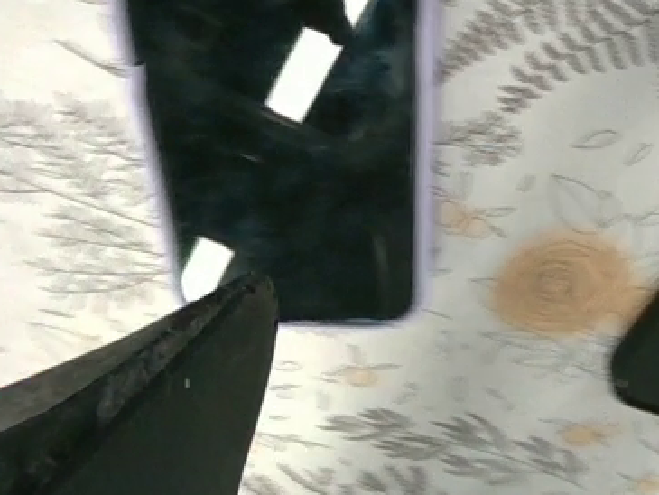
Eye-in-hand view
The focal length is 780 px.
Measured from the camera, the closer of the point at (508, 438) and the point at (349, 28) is the point at (349, 28).
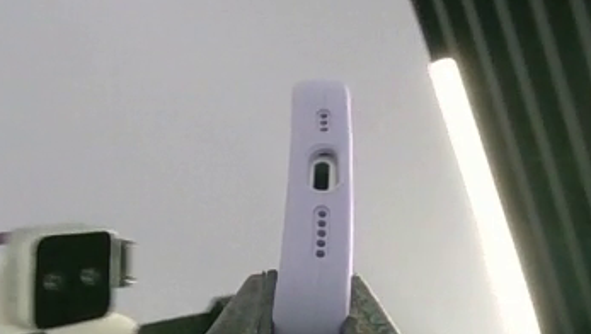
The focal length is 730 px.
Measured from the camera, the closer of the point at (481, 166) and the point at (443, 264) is the point at (443, 264).
